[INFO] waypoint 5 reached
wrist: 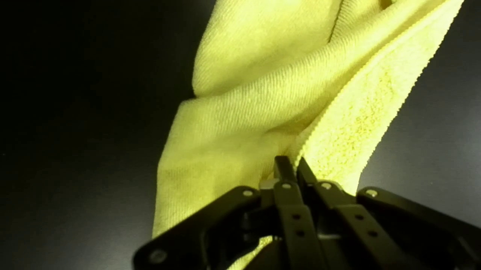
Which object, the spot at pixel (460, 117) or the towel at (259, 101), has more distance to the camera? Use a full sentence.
Comparing how far the spot at pixel (460, 117) and the towel at (259, 101) are from the camera, the farther is the spot at pixel (460, 117).

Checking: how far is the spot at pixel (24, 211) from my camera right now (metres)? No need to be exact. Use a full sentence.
The spot at pixel (24, 211) has a depth from the camera of 0.19 m.

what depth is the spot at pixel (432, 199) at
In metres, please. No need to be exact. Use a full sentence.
The spot at pixel (432, 199) is at a depth of 0.23 m.

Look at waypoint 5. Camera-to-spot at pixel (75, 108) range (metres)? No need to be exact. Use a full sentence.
From where the picture was taken, the spot at pixel (75, 108) is about 0.19 m away.

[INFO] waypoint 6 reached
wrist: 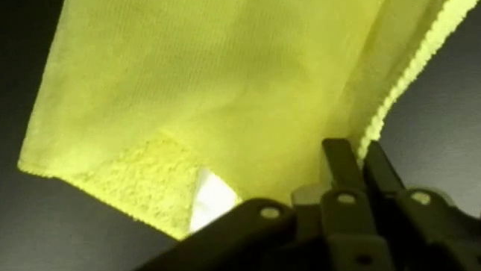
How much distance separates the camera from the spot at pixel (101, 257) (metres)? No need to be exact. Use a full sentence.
Along the camera's viewing axis, the spot at pixel (101, 257) is 0.28 m out.

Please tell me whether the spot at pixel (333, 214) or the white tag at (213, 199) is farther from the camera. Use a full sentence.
Between the white tag at (213, 199) and the spot at pixel (333, 214), the one that lies farther from the camera is the white tag at (213, 199).

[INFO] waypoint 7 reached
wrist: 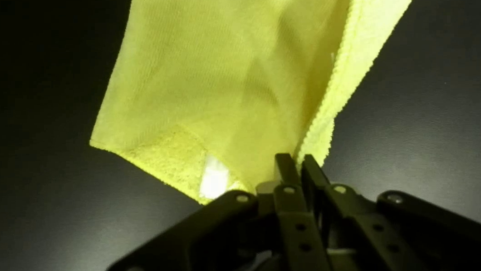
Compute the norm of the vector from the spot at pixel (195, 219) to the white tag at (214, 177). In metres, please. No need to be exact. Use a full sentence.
Taking depth into account, the spot at pixel (195, 219) and the white tag at (214, 177) are 0.13 m apart.

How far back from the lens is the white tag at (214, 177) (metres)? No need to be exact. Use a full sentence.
From the lens, the white tag at (214, 177) is about 0.23 m away.

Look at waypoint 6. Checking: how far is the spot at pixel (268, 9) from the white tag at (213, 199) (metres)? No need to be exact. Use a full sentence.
Measured in 3D, the distance from the spot at pixel (268, 9) to the white tag at (213, 199) is 0.09 m.

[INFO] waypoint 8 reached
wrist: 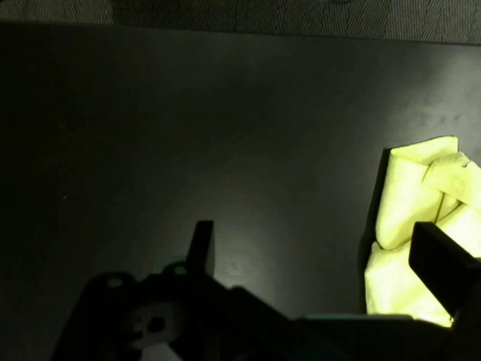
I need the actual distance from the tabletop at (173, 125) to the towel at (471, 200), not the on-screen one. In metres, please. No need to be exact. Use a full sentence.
The tabletop at (173, 125) and the towel at (471, 200) sit about 0.40 m from each other.

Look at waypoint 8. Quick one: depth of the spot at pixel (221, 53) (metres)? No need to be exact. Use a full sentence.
In camera coordinates, the spot at pixel (221, 53) has a depth of 0.44 m.

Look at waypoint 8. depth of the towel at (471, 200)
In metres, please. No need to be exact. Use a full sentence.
From the lens, the towel at (471, 200) is about 0.47 m away.

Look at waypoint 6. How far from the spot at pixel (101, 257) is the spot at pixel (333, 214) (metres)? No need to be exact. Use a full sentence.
The Euclidean distance from the spot at pixel (333, 214) to the spot at pixel (101, 257) measures 0.18 m.

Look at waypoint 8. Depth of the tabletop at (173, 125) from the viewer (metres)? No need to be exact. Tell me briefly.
The scene depth at the tabletop at (173, 125) is 0.48 m.

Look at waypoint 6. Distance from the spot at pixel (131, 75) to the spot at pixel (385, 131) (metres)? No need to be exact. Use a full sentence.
A straight line from the spot at pixel (385, 131) to the spot at pixel (131, 75) would be 0.12 m long.

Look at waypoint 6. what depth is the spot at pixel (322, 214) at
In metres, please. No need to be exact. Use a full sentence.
The spot at pixel (322, 214) appears at a camera distance of 0.12 m.

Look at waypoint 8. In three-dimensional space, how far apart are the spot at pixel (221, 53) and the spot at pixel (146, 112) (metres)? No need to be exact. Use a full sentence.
The spot at pixel (146, 112) lies at a distance from the spot at pixel (221, 53) of about 0.12 m.

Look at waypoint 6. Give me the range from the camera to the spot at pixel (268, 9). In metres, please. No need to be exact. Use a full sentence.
Judging by eye, the spot at pixel (268, 9) is 0.21 m from the camera.

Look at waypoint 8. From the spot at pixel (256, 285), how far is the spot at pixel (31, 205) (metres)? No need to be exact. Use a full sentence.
The distance of the spot at pixel (256, 285) from the spot at pixel (31, 205) is about 0.35 m.

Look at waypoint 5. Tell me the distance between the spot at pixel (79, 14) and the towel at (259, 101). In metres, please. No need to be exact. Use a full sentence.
The segment joining the spot at pixel (79, 14) and the towel at (259, 101) has a length of 0.13 m.

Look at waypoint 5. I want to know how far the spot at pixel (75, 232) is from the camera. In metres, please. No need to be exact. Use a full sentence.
The camera sees the spot at pixel (75, 232) at a depth of 0.20 m.

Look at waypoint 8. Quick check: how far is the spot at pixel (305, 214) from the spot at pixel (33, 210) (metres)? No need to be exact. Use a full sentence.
The segment joining the spot at pixel (305, 214) and the spot at pixel (33, 210) has a length of 0.39 m.

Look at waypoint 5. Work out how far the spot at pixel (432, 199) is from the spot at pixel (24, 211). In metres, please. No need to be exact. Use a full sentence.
As the crow flies, the spot at pixel (432, 199) to the spot at pixel (24, 211) is 0.31 m.

